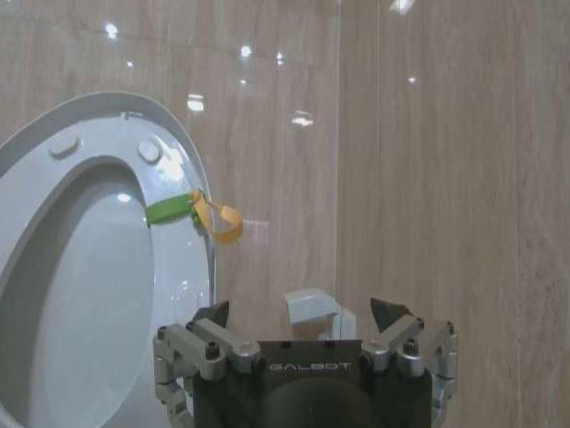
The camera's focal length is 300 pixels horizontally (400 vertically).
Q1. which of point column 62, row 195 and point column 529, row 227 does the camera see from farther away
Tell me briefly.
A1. That's point column 62, row 195.

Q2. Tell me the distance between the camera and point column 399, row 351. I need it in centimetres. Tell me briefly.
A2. Roughly 12 cm from the viewpoint.

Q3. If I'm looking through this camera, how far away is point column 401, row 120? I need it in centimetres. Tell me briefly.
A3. Point column 401, row 120 sits about 52 cm away.

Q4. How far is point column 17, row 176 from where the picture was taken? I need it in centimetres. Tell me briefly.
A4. About 46 cm.

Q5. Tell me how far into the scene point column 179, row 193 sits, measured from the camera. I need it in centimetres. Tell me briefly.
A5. About 47 cm from the camera.

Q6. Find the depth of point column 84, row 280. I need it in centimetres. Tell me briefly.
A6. 47 cm, roughly.

